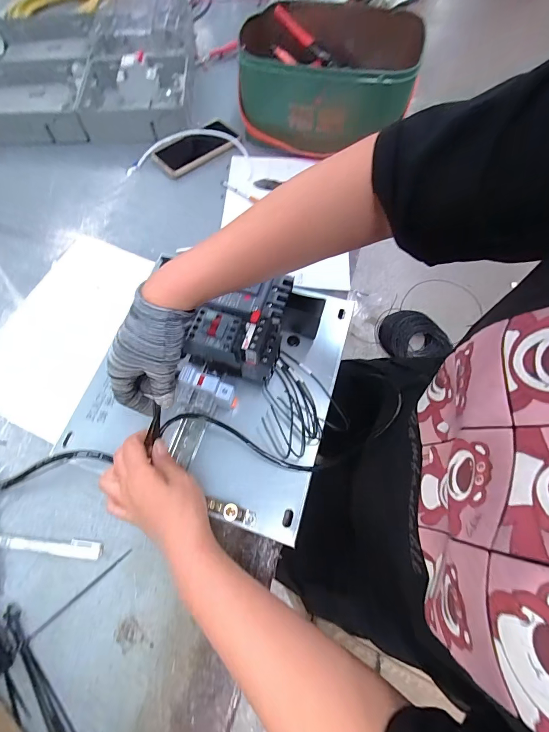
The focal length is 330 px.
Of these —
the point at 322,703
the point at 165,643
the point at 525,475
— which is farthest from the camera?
the point at 165,643

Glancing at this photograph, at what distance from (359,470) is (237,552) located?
0.175 metres

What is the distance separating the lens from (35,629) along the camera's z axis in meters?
0.333

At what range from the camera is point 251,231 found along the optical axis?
0.932 ft

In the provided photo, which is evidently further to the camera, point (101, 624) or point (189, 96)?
point (189, 96)

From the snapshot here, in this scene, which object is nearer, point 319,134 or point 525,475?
point 525,475

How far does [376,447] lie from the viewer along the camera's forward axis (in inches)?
16.44

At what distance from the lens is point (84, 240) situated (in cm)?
52.0

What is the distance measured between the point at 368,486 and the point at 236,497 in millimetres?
159

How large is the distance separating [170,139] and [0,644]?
76.5cm

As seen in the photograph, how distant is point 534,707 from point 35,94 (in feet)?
3.441

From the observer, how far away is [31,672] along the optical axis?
31.9 centimetres

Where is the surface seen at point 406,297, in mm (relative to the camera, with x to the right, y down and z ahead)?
(451, -238, 1192)

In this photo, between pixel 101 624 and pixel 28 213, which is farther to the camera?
pixel 28 213

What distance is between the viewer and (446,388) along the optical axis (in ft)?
0.929

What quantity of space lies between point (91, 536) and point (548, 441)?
0.426 metres

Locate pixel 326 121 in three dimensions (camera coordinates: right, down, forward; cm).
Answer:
(8.7, -42.3, 58.1)

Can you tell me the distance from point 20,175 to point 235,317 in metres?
0.555

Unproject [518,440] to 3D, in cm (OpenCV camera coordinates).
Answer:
(13.4, 4.1, 19.5)

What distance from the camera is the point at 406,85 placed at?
54.2 centimetres

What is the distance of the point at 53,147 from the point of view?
612 millimetres

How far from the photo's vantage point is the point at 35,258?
51.3cm

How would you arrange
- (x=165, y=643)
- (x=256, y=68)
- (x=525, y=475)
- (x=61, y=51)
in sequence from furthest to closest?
(x=61, y=51) → (x=256, y=68) → (x=165, y=643) → (x=525, y=475)
